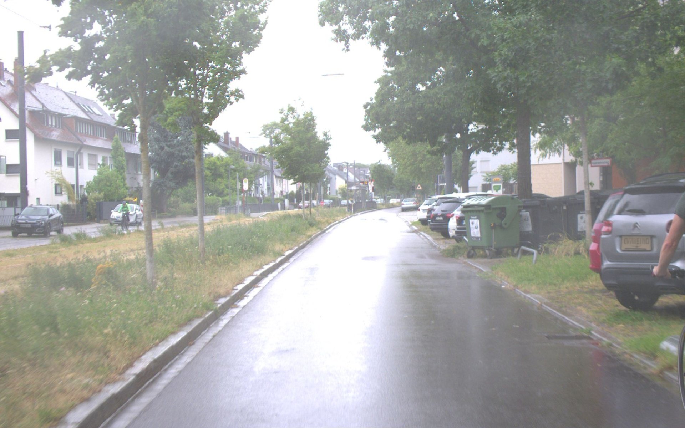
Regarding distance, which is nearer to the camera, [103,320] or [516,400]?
[516,400]

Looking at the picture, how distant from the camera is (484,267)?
25.1m

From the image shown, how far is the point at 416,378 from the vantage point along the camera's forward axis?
10122mm

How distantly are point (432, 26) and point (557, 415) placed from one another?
66.4 feet

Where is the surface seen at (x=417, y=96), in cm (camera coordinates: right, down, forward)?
(347, -505, 5473)

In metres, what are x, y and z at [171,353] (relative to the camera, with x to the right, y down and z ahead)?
(-1.53, 1.30, 11.09)

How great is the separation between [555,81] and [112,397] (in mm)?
15382

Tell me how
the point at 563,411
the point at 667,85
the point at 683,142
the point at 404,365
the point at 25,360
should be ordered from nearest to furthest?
the point at 563,411, the point at 25,360, the point at 404,365, the point at 667,85, the point at 683,142

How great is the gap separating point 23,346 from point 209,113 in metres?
12.8

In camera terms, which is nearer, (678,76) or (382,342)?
(382,342)

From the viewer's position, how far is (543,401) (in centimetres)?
902

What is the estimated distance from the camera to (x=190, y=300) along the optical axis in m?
14.6

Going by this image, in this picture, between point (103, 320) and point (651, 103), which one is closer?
point (103, 320)

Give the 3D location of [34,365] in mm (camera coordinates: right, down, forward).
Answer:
(-2331, 1179, 9331)

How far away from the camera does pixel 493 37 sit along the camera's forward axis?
28250 mm

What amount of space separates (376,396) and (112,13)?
8.30m

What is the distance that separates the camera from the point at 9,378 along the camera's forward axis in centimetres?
808

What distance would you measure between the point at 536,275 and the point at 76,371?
1185 centimetres

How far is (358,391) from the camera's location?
9.38 metres

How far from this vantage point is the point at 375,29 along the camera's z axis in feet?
104

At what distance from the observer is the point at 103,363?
9971 millimetres

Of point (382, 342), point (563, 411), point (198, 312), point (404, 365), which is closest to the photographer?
point (563, 411)

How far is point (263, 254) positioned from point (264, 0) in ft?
22.4
